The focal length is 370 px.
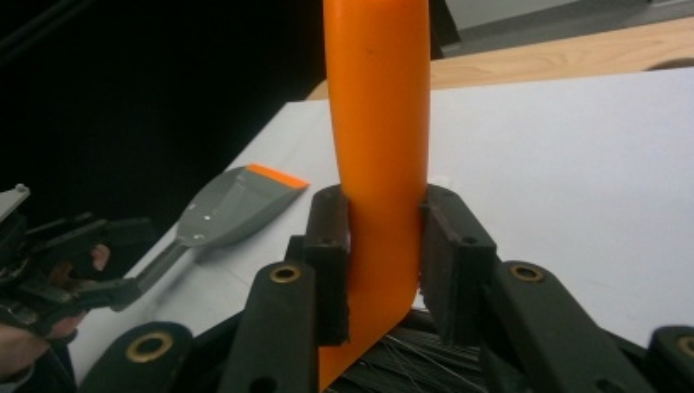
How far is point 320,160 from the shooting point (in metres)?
0.476

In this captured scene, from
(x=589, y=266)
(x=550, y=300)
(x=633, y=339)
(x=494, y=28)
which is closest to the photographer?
(x=550, y=300)

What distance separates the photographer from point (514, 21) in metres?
1.869

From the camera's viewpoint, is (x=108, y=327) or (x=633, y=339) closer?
(x=633, y=339)

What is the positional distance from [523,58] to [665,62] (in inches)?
5.47

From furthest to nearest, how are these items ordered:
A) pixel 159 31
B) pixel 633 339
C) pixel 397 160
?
1. pixel 159 31
2. pixel 633 339
3. pixel 397 160

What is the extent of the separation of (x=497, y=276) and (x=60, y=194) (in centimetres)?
83.5

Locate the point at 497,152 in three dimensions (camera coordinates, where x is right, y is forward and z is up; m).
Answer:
(0.127, 0.309, 0.037)

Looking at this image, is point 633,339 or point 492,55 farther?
point 492,55

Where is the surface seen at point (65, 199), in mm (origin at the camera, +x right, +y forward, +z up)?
(-530, 692, -7)

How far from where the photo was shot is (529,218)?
24.9 centimetres

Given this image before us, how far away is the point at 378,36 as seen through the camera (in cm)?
8.0

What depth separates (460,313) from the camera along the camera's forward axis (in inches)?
3.08

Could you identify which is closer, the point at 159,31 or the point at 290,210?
the point at 290,210

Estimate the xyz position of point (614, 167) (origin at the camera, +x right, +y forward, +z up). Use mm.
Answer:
(177, 241, 19)

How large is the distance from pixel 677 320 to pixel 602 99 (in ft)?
0.596

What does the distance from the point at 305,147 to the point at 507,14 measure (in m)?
1.768

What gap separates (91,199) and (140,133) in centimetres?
15.9

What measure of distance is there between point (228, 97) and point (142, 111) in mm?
184

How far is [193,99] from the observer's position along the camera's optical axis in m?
0.794

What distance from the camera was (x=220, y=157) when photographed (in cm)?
84.8

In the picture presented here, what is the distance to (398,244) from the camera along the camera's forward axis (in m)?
0.096

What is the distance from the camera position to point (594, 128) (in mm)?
271
